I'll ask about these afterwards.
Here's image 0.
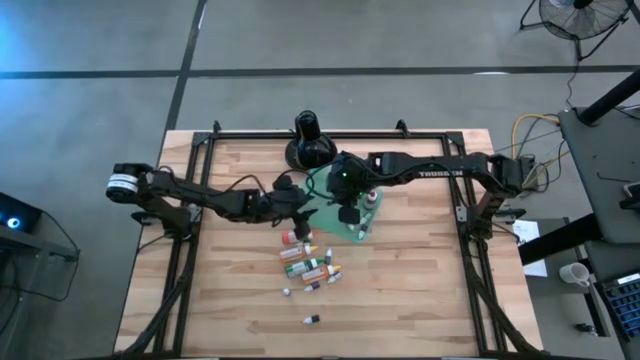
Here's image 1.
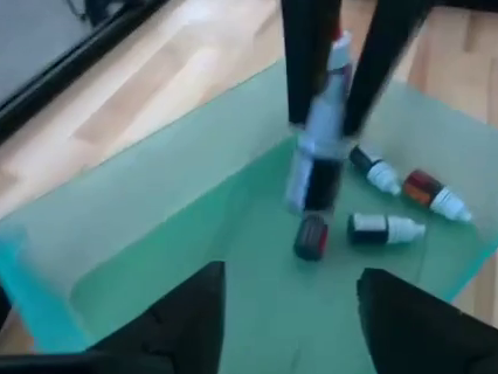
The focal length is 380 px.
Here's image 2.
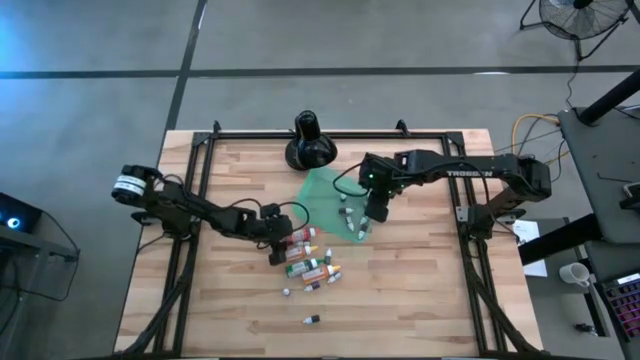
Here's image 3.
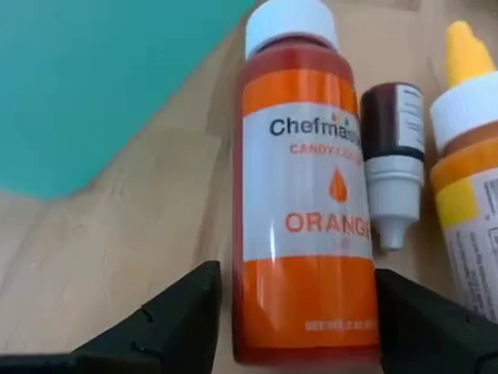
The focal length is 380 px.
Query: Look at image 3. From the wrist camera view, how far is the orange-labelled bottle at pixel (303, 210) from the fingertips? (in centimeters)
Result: My estimate: 3.0 centimeters.
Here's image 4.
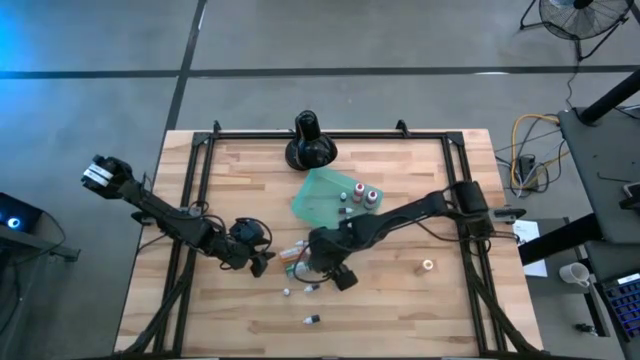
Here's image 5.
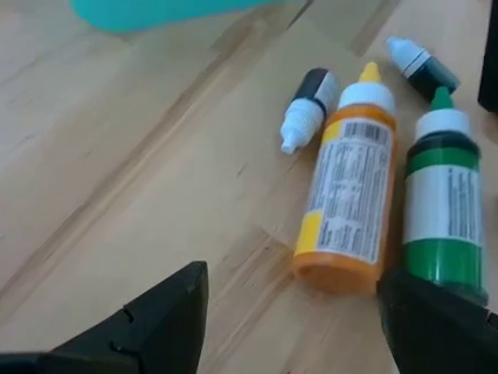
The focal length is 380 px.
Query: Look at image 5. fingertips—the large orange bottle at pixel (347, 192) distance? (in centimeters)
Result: Approximately 5.3 centimeters.
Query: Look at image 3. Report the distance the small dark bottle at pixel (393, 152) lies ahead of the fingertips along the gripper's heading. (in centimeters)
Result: Roughly 1.1 centimeters.
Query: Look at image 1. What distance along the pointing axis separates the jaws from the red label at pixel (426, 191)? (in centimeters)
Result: 15.3 centimeters.
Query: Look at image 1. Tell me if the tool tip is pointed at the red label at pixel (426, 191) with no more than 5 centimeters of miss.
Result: no
